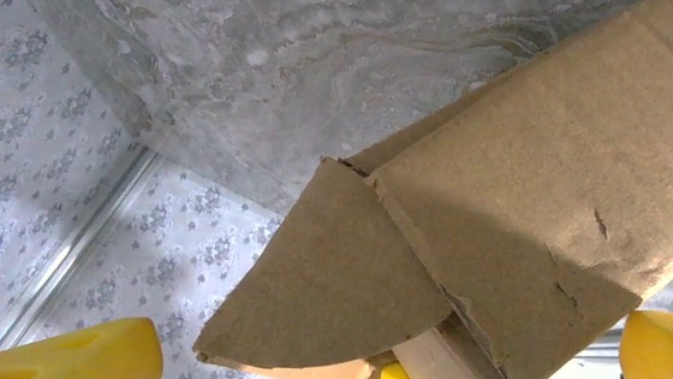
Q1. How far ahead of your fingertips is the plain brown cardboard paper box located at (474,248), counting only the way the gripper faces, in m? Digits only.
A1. 0.009

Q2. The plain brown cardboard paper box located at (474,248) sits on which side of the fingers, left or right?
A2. right

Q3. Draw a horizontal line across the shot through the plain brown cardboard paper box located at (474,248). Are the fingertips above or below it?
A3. below

